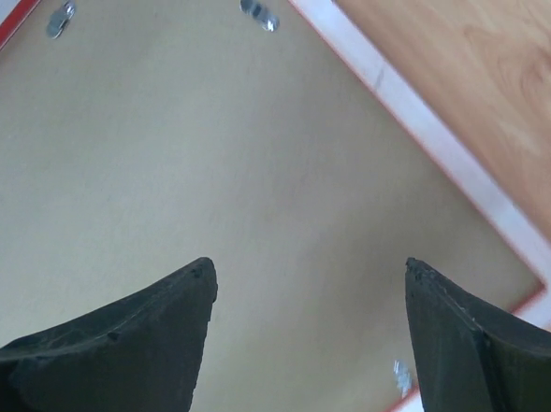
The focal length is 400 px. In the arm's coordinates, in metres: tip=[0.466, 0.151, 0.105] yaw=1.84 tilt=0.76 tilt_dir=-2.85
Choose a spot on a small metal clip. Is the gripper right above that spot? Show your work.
Small metal clip: pixel (59, 18)
Where the gripper would land: (315, 236)
Gap right in the picture ≈ -0.142 m
Gap up in the picture ≈ 0.124 m
Picture right, in the arm's axes = (cos(yaw), sin(yaw)) = (cos(1.84), sin(1.84)) = (-0.266, 0.964)
Picture up, in the arm's axes = (-sin(yaw), cos(yaw)) = (-0.964, -0.266)
Move = gap right × picture right + gap up × picture up = -0.142 × (-0.266, 0.964) + 0.124 × (-0.964, -0.266) = (-0.082, -0.170) m
New position = tip + move = (0.466, 0.151) + (-0.082, -0.170) = (0.384, -0.019) m
Distance to move = √((-0.082)² + (-0.170)²) = 0.189 m
Lined up (within 0.02 m)? 0.189 ≥ 0.02, so no
